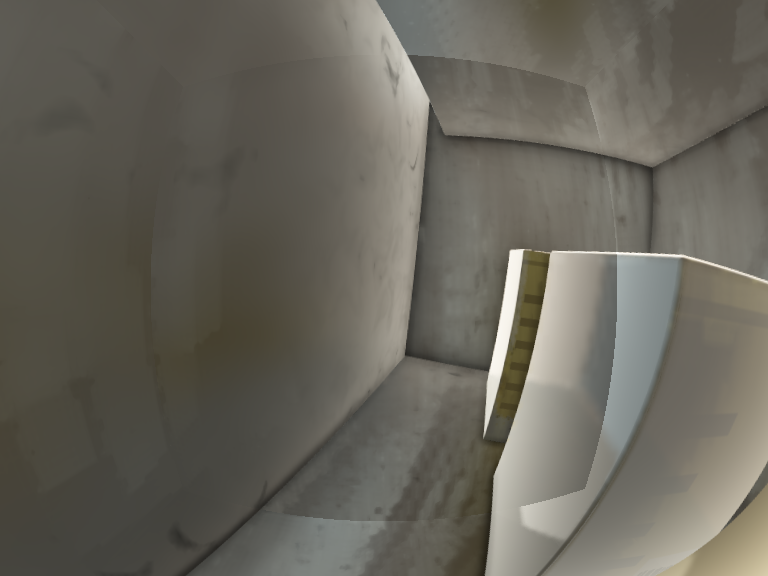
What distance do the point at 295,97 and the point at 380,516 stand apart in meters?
0.189

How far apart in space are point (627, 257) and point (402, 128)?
216 millimetres

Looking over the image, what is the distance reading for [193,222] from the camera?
0.232ft

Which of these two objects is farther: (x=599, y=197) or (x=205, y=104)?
(x=599, y=197)

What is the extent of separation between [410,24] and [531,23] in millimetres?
63

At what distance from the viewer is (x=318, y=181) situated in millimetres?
127

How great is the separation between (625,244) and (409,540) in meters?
0.313

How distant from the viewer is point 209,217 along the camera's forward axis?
76 millimetres

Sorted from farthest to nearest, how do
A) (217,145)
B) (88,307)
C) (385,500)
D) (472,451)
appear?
(472,451) → (385,500) → (217,145) → (88,307)

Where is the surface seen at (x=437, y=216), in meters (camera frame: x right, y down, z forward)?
(0.055, -0.074, 0.299)

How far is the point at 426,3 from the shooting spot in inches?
3.73

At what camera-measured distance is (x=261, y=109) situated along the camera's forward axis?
84mm

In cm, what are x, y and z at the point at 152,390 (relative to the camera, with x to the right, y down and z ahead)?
(-6.4, 2.8, 6.1)

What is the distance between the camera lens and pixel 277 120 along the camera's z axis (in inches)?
3.66

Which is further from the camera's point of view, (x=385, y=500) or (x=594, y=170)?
(x=594, y=170)

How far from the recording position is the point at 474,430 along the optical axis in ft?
0.626

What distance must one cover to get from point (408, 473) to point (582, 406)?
12.1 centimetres

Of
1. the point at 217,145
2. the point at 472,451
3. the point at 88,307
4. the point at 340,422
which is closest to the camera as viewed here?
the point at 88,307

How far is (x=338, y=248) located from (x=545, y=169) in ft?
0.766

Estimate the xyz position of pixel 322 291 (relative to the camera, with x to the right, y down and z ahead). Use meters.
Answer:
(-0.031, 0.002, 0.146)

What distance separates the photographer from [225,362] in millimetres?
89

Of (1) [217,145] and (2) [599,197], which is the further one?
(2) [599,197]

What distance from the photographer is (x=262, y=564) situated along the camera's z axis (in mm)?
75
